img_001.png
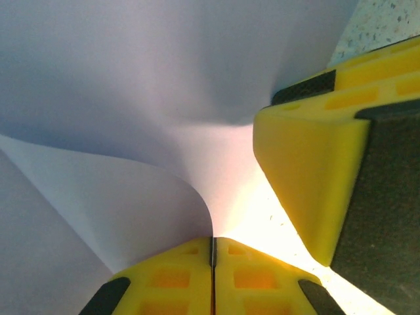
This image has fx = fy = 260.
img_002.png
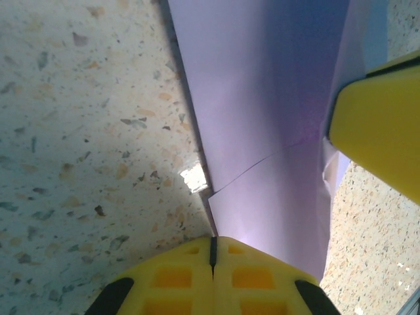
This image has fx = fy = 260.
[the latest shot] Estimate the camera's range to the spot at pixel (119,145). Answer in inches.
approx. 2.7 inches
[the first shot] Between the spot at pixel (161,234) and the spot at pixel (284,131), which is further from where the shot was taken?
the spot at pixel (161,234)
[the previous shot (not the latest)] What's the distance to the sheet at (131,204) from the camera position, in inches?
approx. 3.2 inches
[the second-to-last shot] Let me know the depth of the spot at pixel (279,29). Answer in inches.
approx. 3.3 inches
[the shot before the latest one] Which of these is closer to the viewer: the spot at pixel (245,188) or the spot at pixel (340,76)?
the spot at pixel (340,76)
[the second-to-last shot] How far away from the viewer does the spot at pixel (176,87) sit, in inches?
approx. 3.0 inches
